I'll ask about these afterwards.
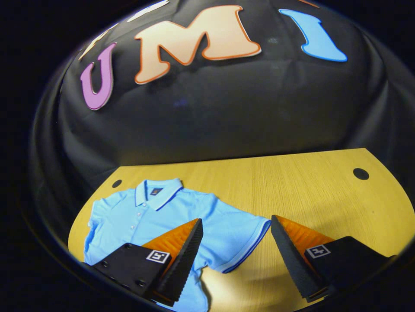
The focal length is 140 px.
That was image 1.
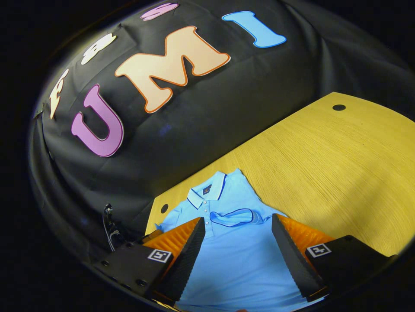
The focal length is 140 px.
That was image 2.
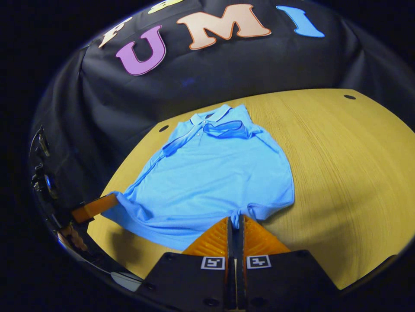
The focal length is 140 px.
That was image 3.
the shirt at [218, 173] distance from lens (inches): 9.7
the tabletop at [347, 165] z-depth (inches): 5.3
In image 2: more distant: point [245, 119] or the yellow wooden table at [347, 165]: point [245, 119]
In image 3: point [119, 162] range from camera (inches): 32.3
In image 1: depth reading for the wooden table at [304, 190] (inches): 8.7
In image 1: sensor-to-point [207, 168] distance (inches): 15.7
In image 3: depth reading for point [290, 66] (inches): 15.7
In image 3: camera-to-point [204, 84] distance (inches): 21.4
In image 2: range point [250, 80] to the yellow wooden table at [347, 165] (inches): 16.6
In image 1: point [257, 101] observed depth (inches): 12.3
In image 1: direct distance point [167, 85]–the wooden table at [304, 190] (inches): 17.3
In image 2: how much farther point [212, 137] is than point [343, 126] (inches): 10.3
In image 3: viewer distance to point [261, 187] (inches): 7.4
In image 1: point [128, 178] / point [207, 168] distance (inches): 12.8
